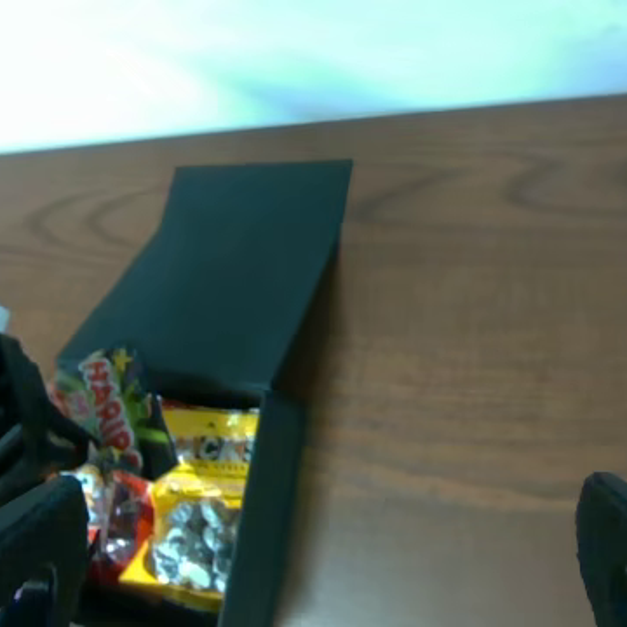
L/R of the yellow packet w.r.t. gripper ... left
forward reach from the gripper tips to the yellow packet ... 28.7 cm
